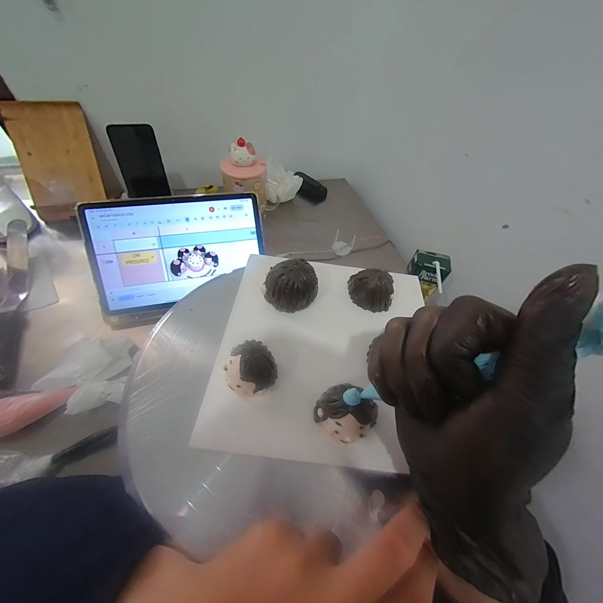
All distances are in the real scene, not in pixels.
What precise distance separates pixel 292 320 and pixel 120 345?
260 millimetres

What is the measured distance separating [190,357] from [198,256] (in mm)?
221

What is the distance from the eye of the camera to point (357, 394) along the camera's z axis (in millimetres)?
190

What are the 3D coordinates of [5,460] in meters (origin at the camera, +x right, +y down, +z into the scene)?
(-0.315, 0.170, 0.276)

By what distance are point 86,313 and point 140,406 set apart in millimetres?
271

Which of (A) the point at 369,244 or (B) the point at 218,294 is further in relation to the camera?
(A) the point at 369,244

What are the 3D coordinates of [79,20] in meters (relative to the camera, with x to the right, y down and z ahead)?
(-0.371, -0.469, 0.432)

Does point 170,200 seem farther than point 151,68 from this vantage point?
No

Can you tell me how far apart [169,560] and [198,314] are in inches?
7.48

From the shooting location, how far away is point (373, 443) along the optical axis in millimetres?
210

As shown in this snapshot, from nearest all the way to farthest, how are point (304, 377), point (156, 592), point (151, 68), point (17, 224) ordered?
point (156, 592)
point (304, 377)
point (17, 224)
point (151, 68)

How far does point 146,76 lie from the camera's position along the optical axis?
55.0 cm

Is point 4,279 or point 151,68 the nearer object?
point 4,279

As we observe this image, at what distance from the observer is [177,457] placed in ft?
0.712

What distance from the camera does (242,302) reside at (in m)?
0.285

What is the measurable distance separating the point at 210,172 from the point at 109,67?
0.257 m

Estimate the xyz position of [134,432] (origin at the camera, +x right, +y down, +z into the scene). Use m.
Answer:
(-0.135, 0.106, 0.209)

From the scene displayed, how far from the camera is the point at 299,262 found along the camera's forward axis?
26.9 cm

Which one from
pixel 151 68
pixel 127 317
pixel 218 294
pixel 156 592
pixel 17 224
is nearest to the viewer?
pixel 156 592

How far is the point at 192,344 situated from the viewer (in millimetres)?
258

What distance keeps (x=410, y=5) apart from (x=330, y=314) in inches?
29.82

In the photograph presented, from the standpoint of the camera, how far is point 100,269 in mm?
389

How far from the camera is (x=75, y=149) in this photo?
0.518 metres
